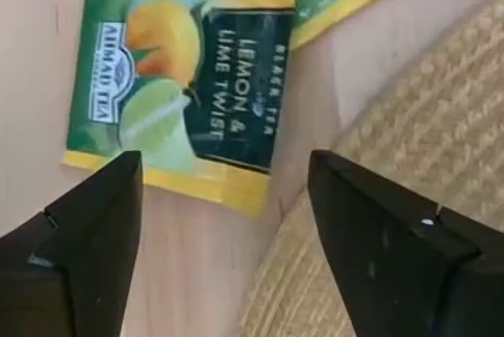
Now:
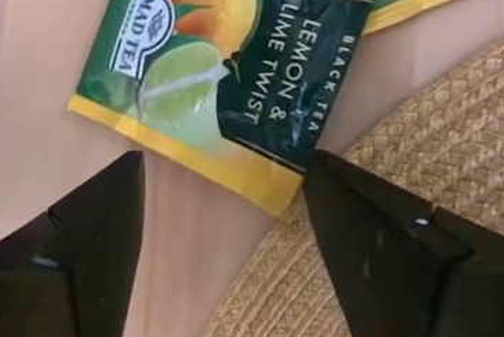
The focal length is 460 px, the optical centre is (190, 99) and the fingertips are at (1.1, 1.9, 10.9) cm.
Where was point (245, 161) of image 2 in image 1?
[220, 174]
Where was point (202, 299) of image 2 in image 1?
[199, 312]
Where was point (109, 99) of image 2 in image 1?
[95, 146]
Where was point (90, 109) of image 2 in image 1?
[81, 159]
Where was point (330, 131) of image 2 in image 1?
[281, 135]
